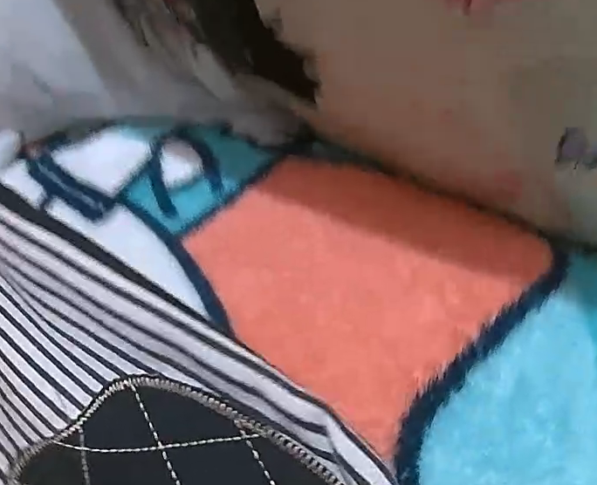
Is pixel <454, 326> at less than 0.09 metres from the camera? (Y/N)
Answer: N.
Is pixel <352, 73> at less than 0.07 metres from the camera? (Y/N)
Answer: N.
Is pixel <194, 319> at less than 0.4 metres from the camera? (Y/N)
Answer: Y.
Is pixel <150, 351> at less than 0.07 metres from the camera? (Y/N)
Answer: N.
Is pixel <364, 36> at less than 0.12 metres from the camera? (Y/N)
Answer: N.
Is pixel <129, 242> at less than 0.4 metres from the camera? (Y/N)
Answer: Y.
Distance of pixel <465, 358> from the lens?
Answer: 0.171 metres.
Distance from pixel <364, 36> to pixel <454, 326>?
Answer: 0.103 metres.
